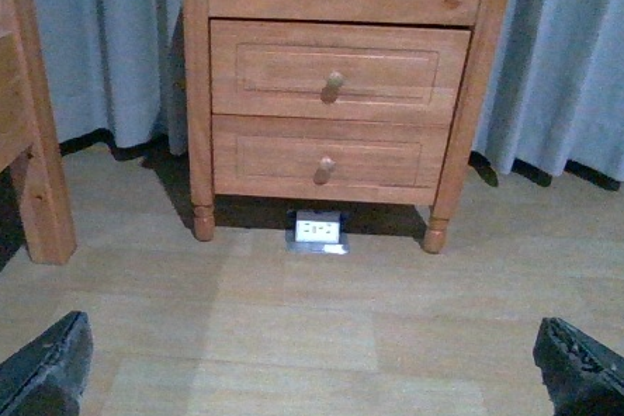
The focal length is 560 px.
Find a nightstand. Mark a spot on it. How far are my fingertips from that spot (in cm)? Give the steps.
Where the fingertips would meet: pixel (310, 337), depth ≈ 10.2 cm
Nightstand: pixel (340, 52), depth ≈ 83.3 cm
Ahead = object depth − fingertip depth = 83.3 − 10.2 = 73.1 cm
Right of the fingertips ≈ 11.0 cm
Down from the fingertips ≈ -26.8 cm
Total distance = √(ahead² + right² + down²) = √(73.1² + 11.0² + (-26.8)²) = 78.6 cm
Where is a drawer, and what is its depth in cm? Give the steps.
Location: (315, 70)
Opposite edges: (212, 65), (460, 78)
Apparent span = √((460 − 212)² + (78 − 65)²) = 248 px
True span ≈ 37.5 cm
Distance from the camera = focal length × true span ÷ apparent span = 560 × 37.5 ÷ 248 = 84.7 cm
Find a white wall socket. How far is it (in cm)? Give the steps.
Location: (315, 225)
Opposite edges: (295, 226), (339, 226)
Apparent span = 339 − 295 = 44 px
True span ≈ 7.9 cm
Distance from the camera = focal length × true span ÷ apparent span = 560 × 7.9 ÷ 44 = 100.5 cm
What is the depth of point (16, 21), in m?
0.73
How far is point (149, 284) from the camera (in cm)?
91.6
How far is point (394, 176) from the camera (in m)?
0.93
